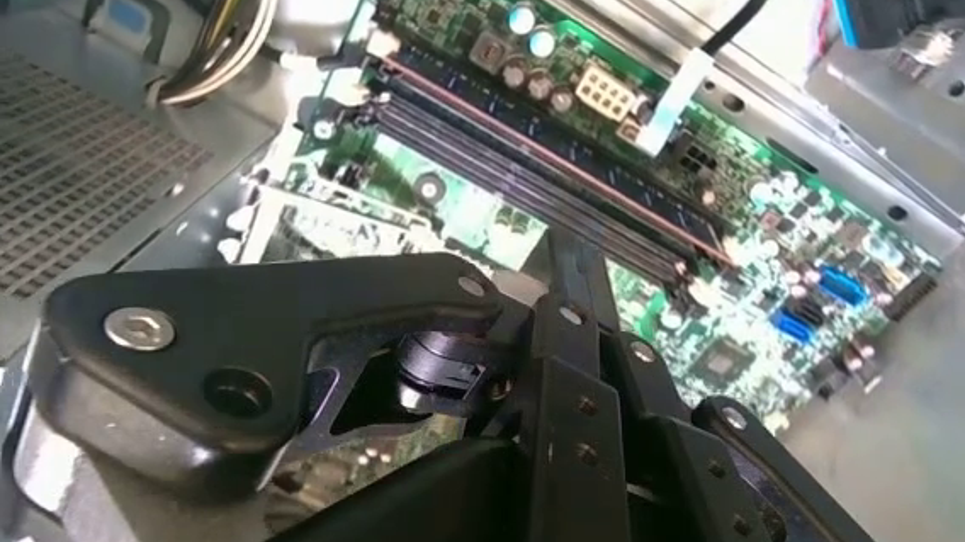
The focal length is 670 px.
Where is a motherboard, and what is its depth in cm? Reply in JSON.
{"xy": [496, 119], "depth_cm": 21.6}
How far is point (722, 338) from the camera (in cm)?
29.2
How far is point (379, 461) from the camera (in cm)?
32.5
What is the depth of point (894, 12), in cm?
18.3
